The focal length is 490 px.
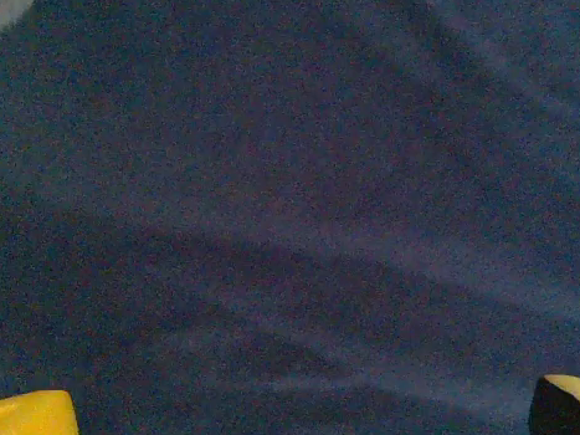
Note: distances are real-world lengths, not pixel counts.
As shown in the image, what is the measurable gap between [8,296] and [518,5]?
0.560 ft

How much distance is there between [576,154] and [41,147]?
0.160 m

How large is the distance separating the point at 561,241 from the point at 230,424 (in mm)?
117

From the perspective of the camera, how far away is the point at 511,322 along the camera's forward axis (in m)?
0.153

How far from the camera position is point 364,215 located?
0.145 metres

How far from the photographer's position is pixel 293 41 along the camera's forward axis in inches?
5.50

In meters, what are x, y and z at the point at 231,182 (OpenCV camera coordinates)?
(-0.017, -0.010, 0.139)

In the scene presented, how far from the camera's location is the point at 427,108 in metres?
0.146

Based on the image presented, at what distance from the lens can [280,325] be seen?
0.467ft

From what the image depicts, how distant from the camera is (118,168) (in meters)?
0.134

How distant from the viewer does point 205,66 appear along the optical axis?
5.38 inches

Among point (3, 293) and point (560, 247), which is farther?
point (560, 247)

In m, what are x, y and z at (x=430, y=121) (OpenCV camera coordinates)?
(0.042, -0.029, 0.146)

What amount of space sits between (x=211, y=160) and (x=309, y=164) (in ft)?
0.092

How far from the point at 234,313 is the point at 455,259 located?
69mm

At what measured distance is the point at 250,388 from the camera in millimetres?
142

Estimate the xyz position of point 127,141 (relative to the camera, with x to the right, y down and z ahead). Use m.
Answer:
(-0.045, -0.021, 0.134)

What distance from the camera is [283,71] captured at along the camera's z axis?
0.458 ft

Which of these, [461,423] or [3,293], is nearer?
[3,293]

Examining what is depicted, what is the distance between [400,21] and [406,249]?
0.067 metres
